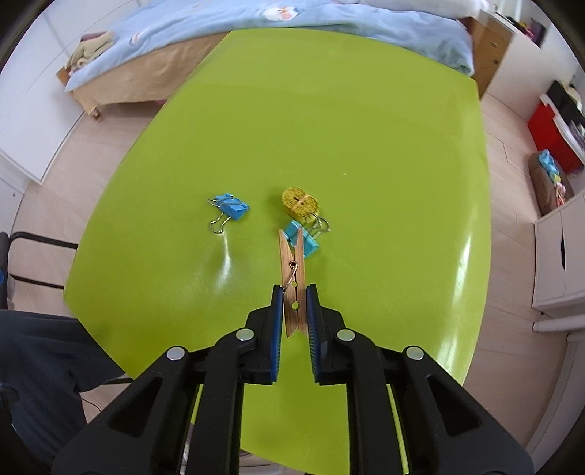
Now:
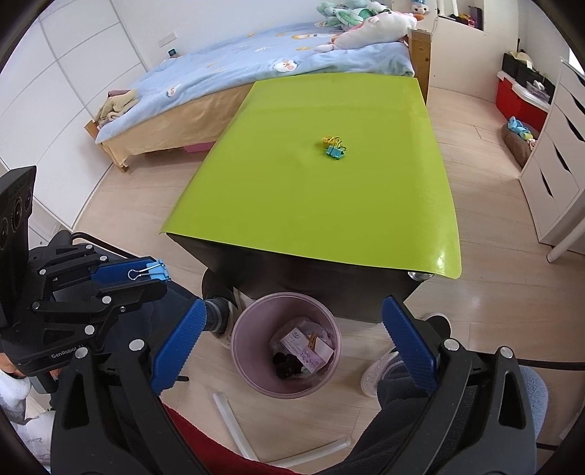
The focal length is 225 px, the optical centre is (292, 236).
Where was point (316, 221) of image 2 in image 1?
hidden
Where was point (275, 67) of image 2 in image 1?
[264, 14]
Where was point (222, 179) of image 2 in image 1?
[114, 236]
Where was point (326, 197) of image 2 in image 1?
hidden
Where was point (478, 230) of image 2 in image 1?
hidden
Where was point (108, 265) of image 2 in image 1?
moved
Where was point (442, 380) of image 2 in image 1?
on the gripper
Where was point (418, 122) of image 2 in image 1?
[476, 177]
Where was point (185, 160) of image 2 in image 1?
[154, 114]
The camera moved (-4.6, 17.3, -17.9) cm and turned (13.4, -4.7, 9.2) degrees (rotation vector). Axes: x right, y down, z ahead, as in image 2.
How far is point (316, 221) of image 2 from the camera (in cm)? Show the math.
Same point in image 1: hidden, so can't triangulate
Depth ≈ 28.5 cm
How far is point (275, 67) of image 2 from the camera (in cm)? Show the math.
Same point in image 1: (264, 14)
Lens distortion: too large to triangulate
Depth ≈ 58.7 cm
